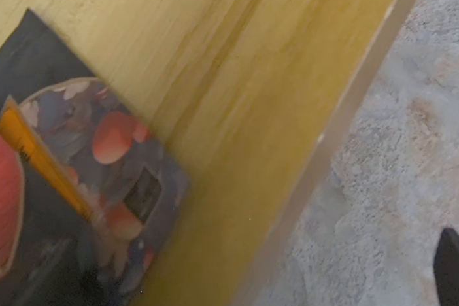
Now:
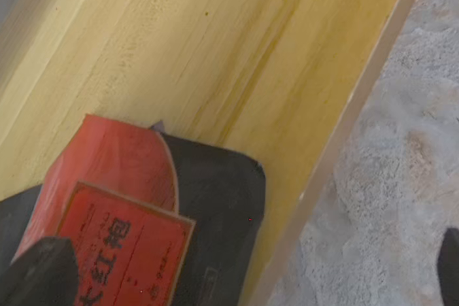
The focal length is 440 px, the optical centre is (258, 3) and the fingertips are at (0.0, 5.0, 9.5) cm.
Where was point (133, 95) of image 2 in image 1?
[101, 24]
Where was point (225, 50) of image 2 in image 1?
out of view
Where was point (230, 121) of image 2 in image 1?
[225, 48]
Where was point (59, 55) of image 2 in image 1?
out of view
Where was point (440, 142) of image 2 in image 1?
[447, 112]
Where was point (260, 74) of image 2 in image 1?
out of view
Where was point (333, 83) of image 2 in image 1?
out of view
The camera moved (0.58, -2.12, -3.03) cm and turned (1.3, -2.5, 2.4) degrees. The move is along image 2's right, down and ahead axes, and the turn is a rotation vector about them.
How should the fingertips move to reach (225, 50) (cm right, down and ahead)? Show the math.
Same point in image 1: out of view, so can't triangulate
Estimated depth: about 14.4 cm
Right of the camera = (x - centre x) * depth / focal length = (225 - 258) * 14.4 / 440 = -1.1 cm
Down from the camera = (y - centre y) * depth / focal length = (50 - 3) * 14.4 / 440 = 1.5 cm
From the fingertips = (right, down, depth) - fingertips = (-1.1, 1.5, 14.4) - (0.0, 5.0, 9.5) = (-1.1, -3.5, 4.9) cm
Between the fingers? no
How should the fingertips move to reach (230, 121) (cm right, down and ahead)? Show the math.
Same point in image 1: (225, 48)
Lens distortion: small, but non-square pixels can throw off triangulation
Estimated depth: about 13.3 cm
Right of the camera: about -0.9 cm
Down from the camera: about 3.3 cm
From the fingertips = (right, down, depth) - fingertips = (-0.9, 3.3, 13.3) - (0.0, 5.0, 9.5) = (-0.9, -1.7, 3.8) cm
Between the fingers? no
